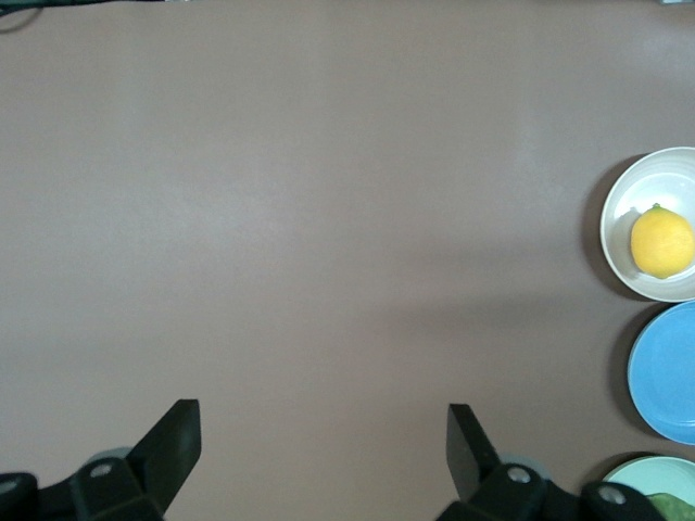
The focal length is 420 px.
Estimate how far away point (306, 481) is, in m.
0.582
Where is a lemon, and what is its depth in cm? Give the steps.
Pixel: (662, 243)
Endpoints: (648, 272), (677, 214)
Apparent size = √((677 − 648)² + (272 − 214)²) = 65 px
Physical size ≈ 7.7 cm
Depth = focal length × physical size ÷ apparent size = 420 × 7.7 ÷ 65 = 49.8 cm
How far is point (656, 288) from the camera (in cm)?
55.3
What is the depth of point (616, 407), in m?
0.576
